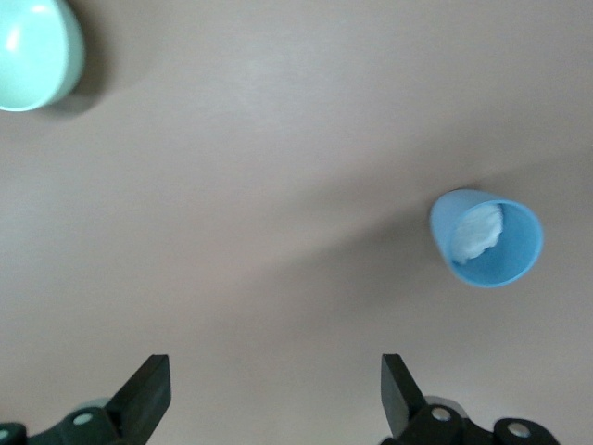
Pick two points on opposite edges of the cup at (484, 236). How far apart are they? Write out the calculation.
Physical span ~ 7.9 cm
Edge pixels: (471, 283), (496, 195)
Span in pixels = sqrt((496 - 471)**2 + (283 - 195)**2) = 91 px
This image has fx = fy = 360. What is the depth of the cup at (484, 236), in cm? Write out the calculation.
Depth = focal length * physical span / span in pixels = 360 * 7.9 / 91 = 31.3 cm
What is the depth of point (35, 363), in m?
0.52
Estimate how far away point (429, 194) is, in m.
0.39
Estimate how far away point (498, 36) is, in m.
0.34
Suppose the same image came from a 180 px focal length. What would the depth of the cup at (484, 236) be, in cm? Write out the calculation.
Depth = focal length * physical span / span in pixels = 180 * 7.9 / 91 = 15.6 cm
